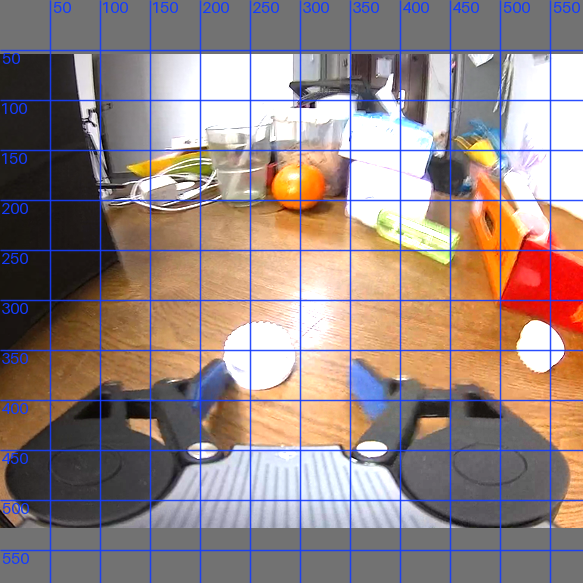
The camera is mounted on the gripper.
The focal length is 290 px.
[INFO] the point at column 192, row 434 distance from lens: 7 cm
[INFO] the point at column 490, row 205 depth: 26 cm
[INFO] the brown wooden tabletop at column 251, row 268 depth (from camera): 25 cm
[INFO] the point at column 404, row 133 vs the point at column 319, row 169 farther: the point at column 319, row 169
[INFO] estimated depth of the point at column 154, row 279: 24 cm
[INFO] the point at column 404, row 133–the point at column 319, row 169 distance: 13 cm
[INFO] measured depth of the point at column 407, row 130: 26 cm
